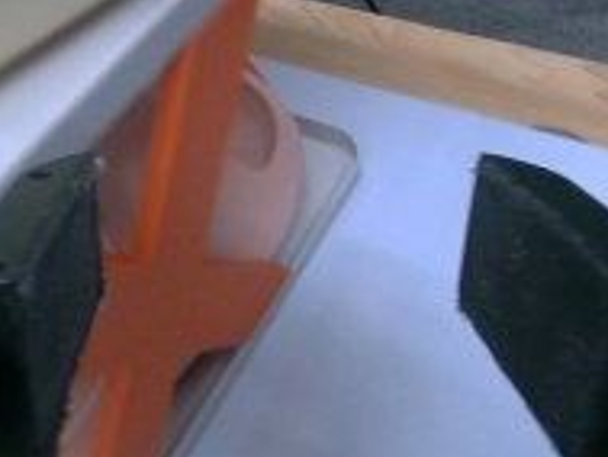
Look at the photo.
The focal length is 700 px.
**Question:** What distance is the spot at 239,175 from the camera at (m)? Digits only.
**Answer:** 0.280

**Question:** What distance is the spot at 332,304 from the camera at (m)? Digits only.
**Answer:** 0.299

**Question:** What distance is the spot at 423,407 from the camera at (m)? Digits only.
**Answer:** 0.273

